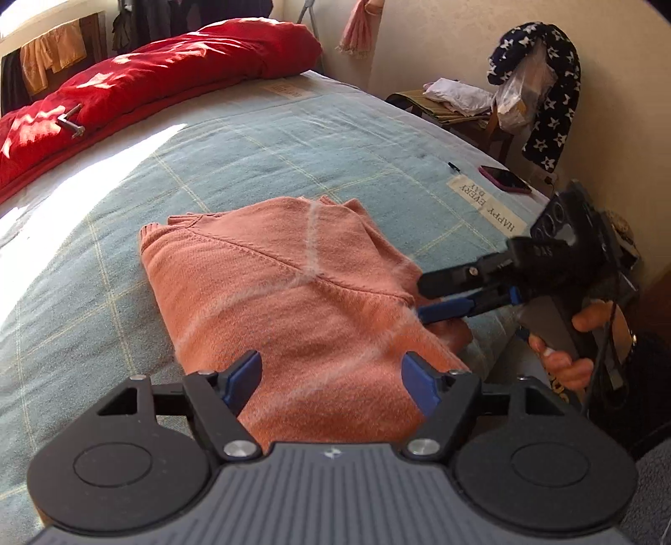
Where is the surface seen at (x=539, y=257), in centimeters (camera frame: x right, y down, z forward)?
(13.2, -1.7, 16.8)

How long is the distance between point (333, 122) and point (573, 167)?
1.207 meters

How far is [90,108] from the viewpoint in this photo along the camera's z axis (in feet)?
1.585

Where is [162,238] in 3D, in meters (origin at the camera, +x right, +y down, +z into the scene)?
(-0.179, -0.047, 0.295)

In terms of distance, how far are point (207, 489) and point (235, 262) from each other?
244 mm

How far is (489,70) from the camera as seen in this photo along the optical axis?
2.675 feet

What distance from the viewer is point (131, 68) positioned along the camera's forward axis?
0.534 metres

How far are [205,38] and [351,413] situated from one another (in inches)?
41.36

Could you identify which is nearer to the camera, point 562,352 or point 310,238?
point 562,352

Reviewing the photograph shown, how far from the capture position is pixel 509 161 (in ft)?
4.349

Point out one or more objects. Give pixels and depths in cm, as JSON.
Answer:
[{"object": "pink sweater", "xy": [294, 302], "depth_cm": 25.5}, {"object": "bed", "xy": [235, 151], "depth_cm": 48.9}]

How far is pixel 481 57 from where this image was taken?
113.1cm

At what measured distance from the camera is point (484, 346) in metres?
0.325

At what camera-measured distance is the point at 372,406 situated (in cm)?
20.1

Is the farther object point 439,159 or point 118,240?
point 439,159

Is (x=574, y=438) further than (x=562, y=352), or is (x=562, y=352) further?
(x=562, y=352)

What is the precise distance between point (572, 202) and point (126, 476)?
299 mm

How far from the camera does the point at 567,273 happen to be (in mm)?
181
